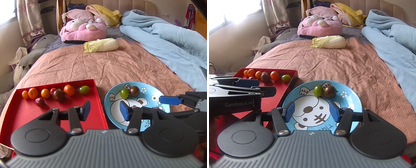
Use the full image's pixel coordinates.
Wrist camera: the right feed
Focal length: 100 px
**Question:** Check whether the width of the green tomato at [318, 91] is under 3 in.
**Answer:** yes

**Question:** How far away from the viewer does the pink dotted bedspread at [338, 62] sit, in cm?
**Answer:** approximately 40.6 cm

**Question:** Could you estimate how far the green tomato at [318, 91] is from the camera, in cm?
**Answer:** approximately 28.2 cm

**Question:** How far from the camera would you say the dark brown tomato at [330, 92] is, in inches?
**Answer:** approximately 10.6 in

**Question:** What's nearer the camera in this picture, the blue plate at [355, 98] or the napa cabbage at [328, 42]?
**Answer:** the blue plate

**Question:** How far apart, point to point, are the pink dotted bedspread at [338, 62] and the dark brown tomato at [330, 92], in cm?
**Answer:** approximately 18.9 cm

